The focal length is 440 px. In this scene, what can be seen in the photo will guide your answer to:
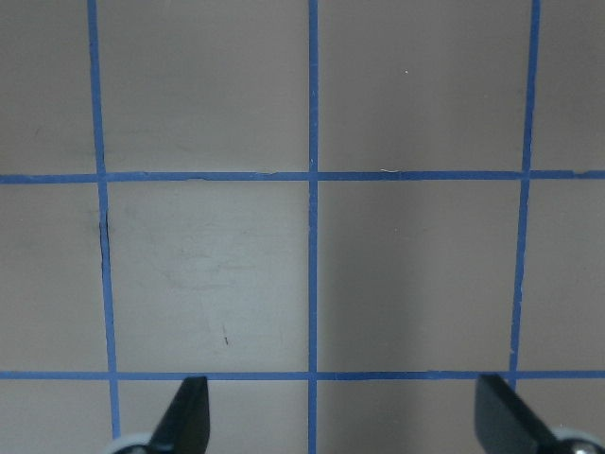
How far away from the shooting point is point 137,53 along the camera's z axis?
1.575ft

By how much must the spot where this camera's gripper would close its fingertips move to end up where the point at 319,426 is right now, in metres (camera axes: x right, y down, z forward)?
(0.003, 0.185, 0.372)

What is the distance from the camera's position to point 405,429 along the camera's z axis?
533mm

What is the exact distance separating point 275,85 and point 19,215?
330 mm

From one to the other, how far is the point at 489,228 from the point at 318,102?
242 millimetres

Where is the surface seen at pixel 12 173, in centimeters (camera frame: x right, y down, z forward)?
(-33.5, -6.0, 49.7)

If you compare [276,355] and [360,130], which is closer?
[360,130]

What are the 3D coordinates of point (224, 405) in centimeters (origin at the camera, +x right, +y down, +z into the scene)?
(-10.0, 21.7, 53.0)

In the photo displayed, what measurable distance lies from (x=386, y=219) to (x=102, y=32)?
0.38 m

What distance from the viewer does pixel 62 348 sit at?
1.712 feet

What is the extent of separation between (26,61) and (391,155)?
41.9 centimetres

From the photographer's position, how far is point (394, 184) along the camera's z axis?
49.6 centimetres

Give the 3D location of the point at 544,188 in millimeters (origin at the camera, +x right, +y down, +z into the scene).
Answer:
(270, -43, 496)

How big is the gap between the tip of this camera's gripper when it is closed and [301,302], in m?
0.35

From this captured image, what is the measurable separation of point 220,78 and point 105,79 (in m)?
0.13

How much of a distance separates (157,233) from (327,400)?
284mm

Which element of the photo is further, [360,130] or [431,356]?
[431,356]

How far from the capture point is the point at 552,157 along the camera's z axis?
0.49 metres

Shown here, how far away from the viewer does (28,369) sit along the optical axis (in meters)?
0.53

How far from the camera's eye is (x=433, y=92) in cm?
48.4

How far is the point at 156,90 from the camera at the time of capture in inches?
19.10

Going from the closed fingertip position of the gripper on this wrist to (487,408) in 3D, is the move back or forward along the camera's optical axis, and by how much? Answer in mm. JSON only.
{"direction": "back", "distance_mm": 24}

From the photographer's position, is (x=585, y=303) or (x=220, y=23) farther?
(x=585, y=303)

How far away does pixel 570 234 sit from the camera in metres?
0.50

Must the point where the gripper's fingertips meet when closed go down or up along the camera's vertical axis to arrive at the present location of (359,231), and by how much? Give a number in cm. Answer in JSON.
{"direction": "up", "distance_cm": 5.3}
